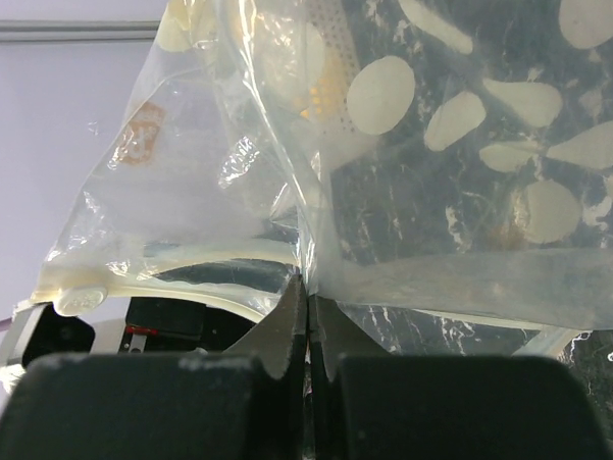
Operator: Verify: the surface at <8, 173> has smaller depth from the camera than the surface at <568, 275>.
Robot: No.
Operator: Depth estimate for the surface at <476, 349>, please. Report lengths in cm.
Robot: Approx. 39.9 cm.
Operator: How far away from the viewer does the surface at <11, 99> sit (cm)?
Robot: Approx. 73.0 cm.
